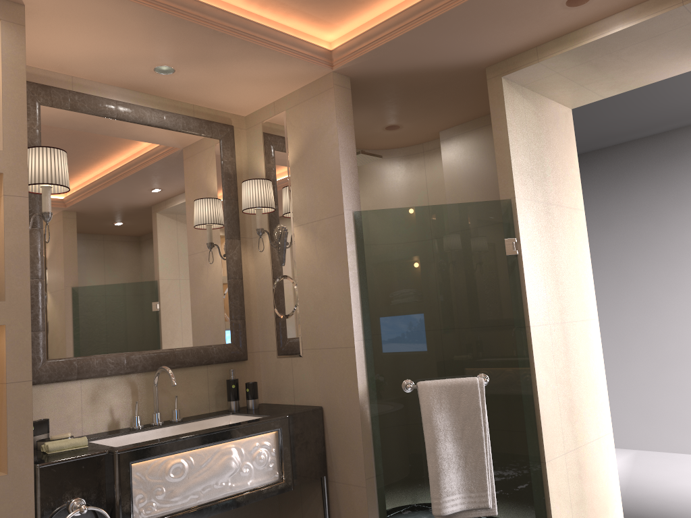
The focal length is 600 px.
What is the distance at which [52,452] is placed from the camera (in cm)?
222

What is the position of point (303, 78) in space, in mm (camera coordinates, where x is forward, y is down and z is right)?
(3028, -913, -213)

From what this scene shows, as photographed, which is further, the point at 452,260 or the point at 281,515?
the point at 452,260

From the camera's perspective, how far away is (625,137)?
201 inches

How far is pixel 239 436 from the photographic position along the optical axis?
2535mm

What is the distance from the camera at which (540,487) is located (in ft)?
17.5

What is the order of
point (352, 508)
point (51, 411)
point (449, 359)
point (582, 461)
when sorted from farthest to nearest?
point (449, 359) → point (582, 461) → point (352, 508) → point (51, 411)

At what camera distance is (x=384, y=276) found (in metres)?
6.35

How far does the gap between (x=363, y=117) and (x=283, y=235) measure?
3.23 feet

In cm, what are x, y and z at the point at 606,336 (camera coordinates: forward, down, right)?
(531, 69, 232)

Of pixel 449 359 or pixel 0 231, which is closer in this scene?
pixel 0 231

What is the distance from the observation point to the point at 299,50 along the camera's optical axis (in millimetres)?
2790

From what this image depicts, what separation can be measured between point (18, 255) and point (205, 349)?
1.17m

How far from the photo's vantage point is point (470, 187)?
3.87 meters

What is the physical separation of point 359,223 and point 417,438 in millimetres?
2187

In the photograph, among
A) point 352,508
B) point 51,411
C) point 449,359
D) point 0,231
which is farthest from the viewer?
point 449,359

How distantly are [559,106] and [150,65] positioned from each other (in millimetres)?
2250

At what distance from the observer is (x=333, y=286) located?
2928 mm

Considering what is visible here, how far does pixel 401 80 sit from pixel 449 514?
2153mm

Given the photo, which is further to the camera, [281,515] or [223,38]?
[281,515]

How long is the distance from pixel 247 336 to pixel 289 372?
0.33 m

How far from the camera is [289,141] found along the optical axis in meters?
3.19

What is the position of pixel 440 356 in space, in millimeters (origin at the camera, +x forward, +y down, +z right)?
(6151, 1002, 981)
